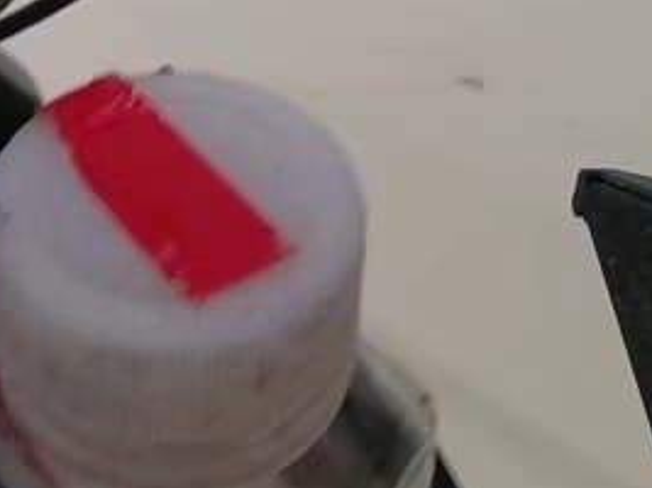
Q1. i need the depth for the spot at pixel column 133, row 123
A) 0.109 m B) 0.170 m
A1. A

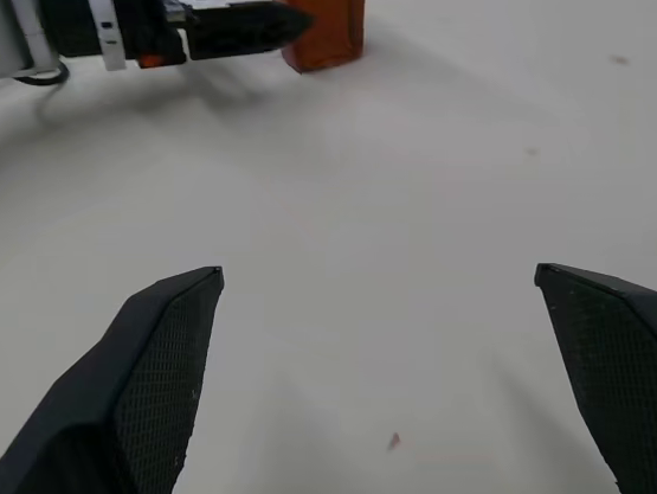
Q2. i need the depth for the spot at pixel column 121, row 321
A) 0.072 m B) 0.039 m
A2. A

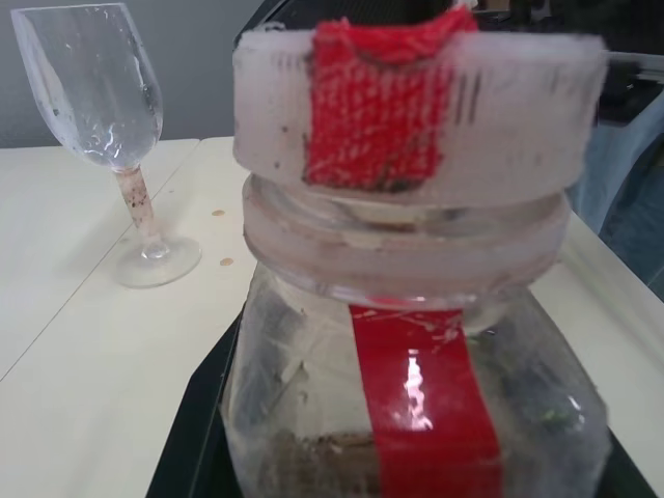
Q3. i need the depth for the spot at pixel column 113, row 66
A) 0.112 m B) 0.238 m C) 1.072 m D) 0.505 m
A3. B

